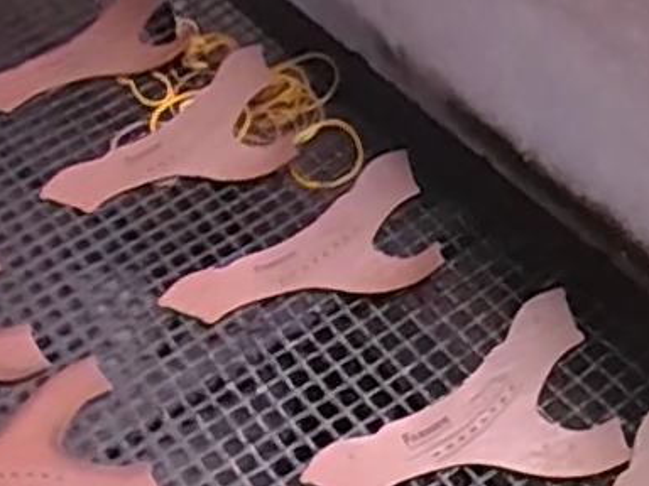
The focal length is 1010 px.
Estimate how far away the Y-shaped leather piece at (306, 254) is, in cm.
79.8
